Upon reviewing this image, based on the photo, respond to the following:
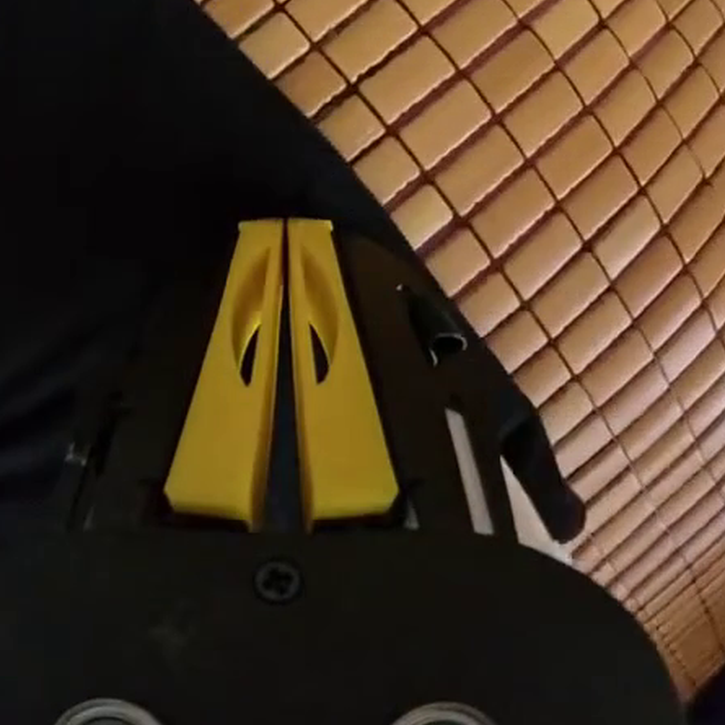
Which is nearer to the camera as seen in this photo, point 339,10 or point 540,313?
point 339,10

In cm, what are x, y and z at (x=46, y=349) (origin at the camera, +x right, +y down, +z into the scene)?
(-13.7, 0.2, 17.1)

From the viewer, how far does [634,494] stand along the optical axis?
25.7cm

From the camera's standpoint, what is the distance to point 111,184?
153 mm

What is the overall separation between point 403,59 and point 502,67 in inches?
1.87

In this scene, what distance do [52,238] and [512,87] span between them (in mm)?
216

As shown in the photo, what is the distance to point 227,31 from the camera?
151 millimetres

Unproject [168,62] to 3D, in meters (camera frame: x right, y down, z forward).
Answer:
(-0.076, -0.117, 0.141)

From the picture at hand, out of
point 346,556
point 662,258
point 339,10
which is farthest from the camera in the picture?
point 662,258

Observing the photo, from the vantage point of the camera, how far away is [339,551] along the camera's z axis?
57 mm

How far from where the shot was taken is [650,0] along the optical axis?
169 mm

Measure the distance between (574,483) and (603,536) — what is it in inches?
2.30

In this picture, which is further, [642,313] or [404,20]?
[642,313]

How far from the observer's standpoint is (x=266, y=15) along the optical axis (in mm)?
151

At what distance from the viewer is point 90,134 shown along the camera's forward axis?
145 millimetres

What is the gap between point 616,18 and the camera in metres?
0.17

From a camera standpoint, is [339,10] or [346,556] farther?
[339,10]

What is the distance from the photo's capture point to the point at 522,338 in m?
0.22

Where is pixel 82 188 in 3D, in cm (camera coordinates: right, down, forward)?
(-11.4, -6.6, 15.2)

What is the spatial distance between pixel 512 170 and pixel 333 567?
18.6 cm

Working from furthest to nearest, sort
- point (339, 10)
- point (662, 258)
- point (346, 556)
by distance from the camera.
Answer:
point (662, 258) → point (339, 10) → point (346, 556)

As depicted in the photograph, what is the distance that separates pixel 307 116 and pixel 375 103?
30 mm

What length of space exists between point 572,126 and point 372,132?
0.324 feet
